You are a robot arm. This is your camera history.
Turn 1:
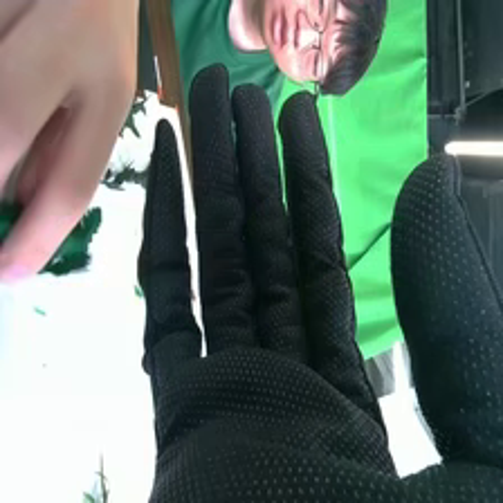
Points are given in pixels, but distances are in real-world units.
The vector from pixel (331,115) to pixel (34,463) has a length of 998 mm.
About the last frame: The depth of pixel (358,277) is 1069 mm.
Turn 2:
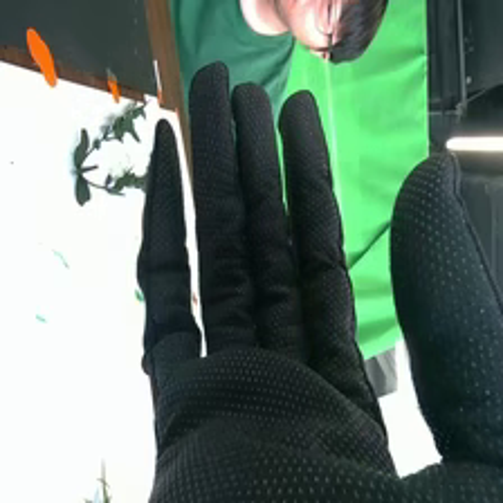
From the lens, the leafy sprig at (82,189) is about 188 mm away.
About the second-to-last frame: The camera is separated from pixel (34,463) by 138 mm.
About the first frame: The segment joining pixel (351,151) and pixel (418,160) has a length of 268 mm.
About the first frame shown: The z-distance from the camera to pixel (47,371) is 149 mm.
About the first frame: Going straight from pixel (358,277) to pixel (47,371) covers 1079 mm.
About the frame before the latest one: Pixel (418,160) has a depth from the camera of 989 mm.
